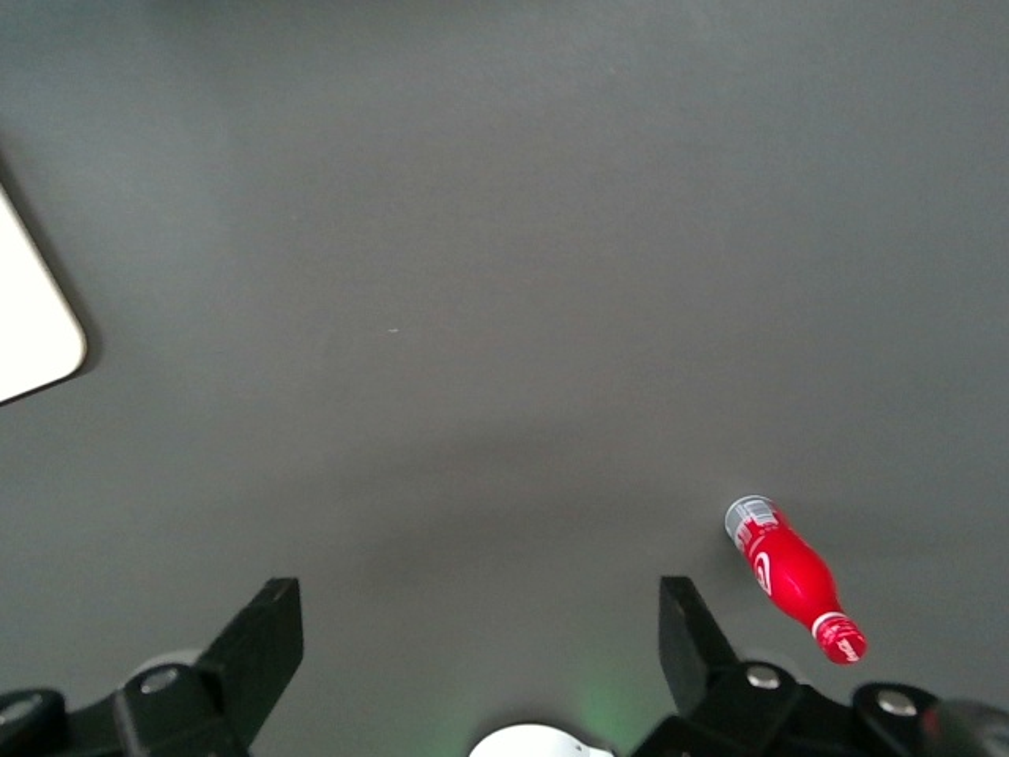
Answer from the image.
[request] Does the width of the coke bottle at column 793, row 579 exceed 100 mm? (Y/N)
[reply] N
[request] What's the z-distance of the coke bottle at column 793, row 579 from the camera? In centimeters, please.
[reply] 46 cm
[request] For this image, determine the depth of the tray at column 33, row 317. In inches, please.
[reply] 21 in
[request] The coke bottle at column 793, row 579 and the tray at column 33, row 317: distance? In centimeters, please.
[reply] 69 cm
